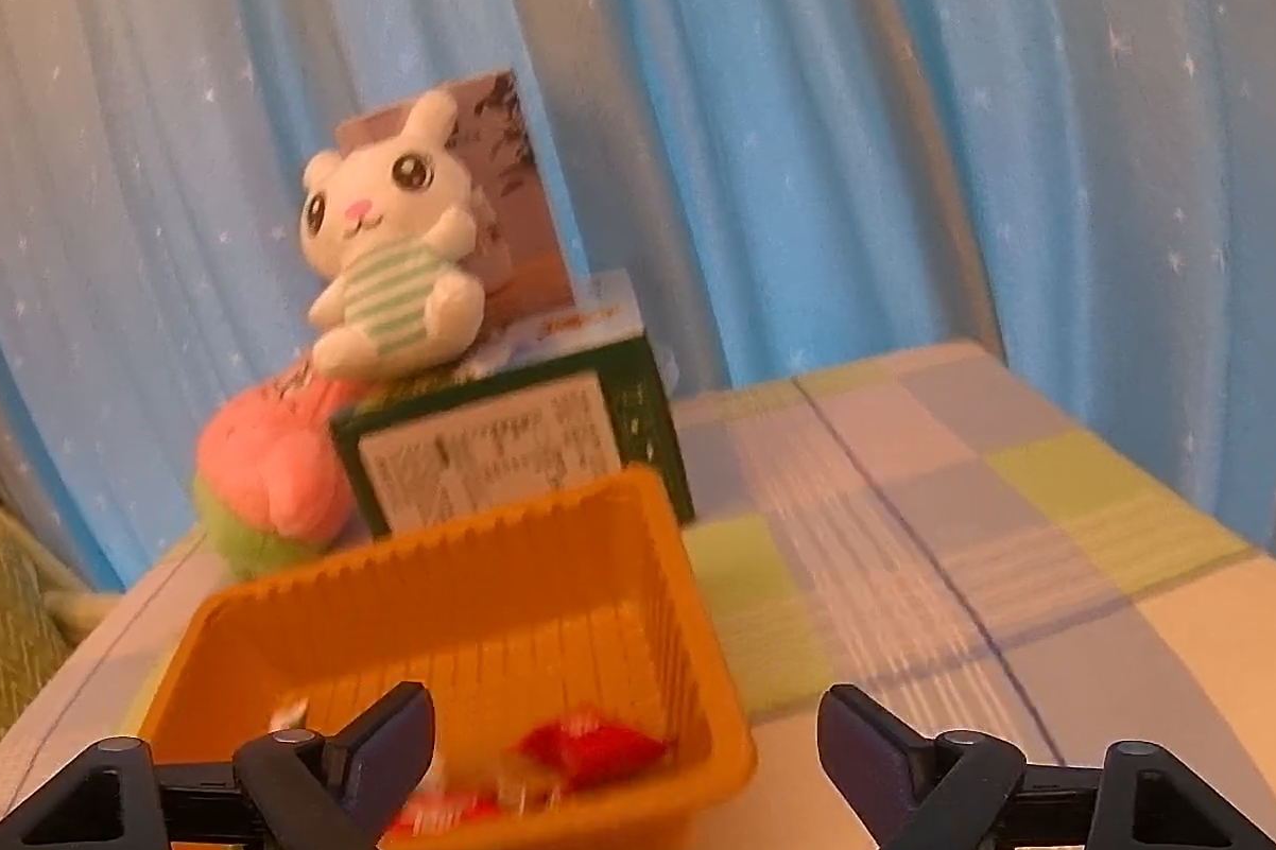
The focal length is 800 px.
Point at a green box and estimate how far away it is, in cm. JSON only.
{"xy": [554, 402], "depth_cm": 45.8}
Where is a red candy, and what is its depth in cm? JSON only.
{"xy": [589, 747], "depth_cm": 30.1}
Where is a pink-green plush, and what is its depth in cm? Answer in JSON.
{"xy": [271, 488], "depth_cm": 51.9}
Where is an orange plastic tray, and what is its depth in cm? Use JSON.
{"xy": [531, 613], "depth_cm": 41.9}
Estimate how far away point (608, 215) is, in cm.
66.3
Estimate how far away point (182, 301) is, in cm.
91.3
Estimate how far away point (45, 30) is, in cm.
74.1
